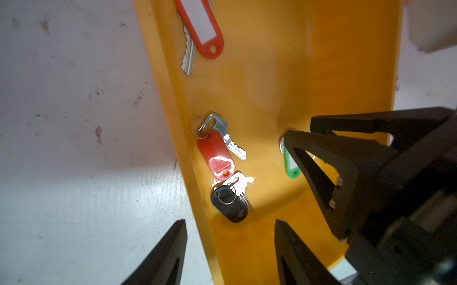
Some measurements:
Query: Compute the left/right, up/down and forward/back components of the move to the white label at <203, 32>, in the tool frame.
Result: left by 0.019 m, up by 0.102 m, forward by 0.079 m
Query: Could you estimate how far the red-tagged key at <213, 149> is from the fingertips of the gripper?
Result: 0.062 m
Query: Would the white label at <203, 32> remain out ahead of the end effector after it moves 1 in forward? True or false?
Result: true
